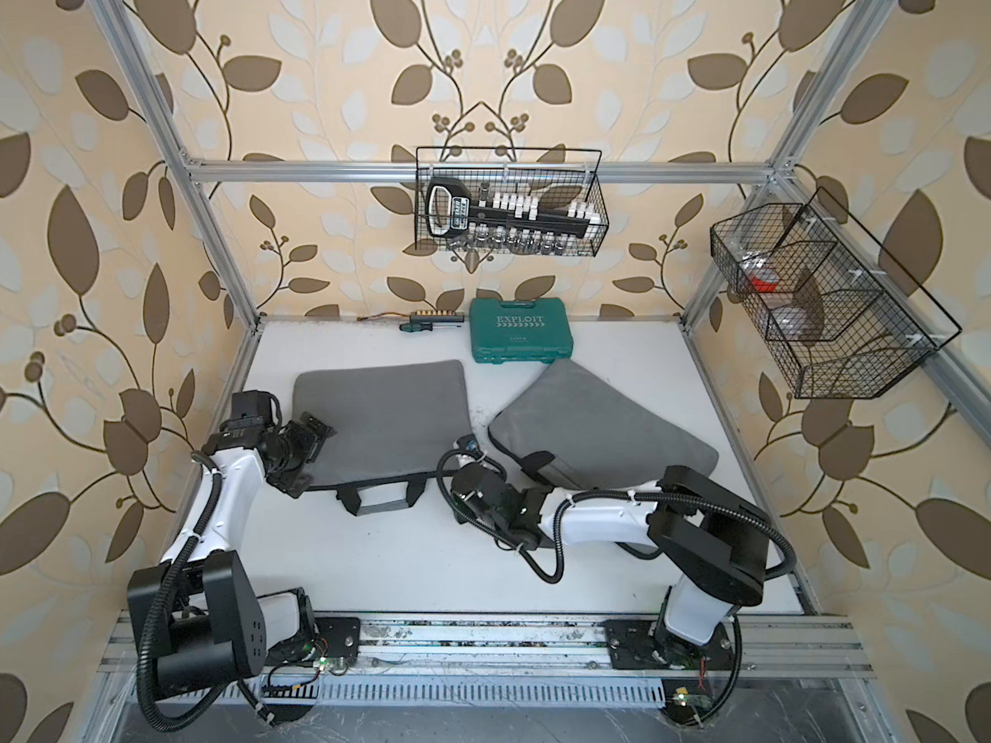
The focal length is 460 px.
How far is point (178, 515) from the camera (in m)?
0.946
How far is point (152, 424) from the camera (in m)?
0.889
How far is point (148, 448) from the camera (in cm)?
85.4
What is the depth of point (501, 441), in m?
0.965
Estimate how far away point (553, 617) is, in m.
0.778
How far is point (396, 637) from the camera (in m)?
0.767
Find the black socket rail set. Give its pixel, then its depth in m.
(452, 207), 0.855 m
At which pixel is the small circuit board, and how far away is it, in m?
(683, 697), 0.711 m
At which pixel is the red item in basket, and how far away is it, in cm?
(766, 280), 82.4 cm
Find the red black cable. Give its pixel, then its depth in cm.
(403, 314), 125.1 cm
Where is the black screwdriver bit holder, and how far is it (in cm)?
(420, 321), 121.4 cm
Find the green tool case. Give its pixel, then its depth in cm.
(536, 332), 114.8 cm
